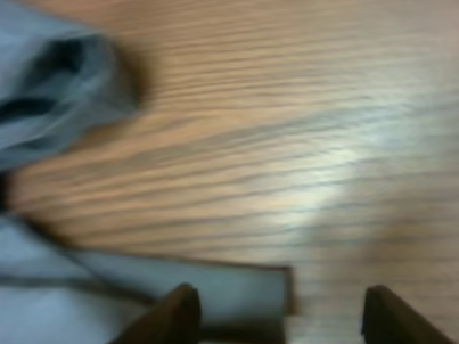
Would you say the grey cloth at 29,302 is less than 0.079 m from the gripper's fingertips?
no
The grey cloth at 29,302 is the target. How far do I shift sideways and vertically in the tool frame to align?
0.145 m left and 0.087 m down
